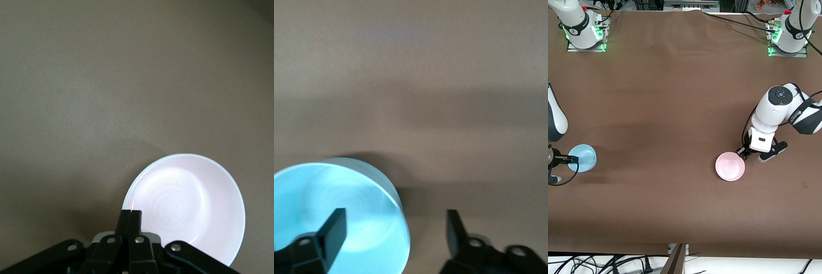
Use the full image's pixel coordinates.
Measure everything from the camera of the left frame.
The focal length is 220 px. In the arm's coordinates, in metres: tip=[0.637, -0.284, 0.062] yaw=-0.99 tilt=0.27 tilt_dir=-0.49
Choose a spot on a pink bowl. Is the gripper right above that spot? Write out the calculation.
Pink bowl: pixel (188, 206)
Going straight down, the gripper lands at: (119, 201)
Gap right in the picture ≈ 0.071 m
Gap up in the picture ≈ -0.007 m
Picture right, in the arm's axes = (cos(yaw), sin(yaw)) = (cos(-0.99), sin(-0.99)) = (0.549, -0.836)
Picture up, in the arm's axes = (-sin(yaw), cos(yaw)) = (0.836, 0.549)
Move = gap right · picture right + gap up · picture up = 0.071 · (0.549, -0.836) + (-0.007) · (0.836, 0.549) = (0.033, -0.063) m
New position = tip + move = (0.637, -0.284) + (0.033, -0.063) = (0.670, -0.347) m
Length of the move = √(0.033² + (-0.063)²) = 0.071 m
Lined up (within 0.02 m)? 0.071 ≥ 0.02, so no
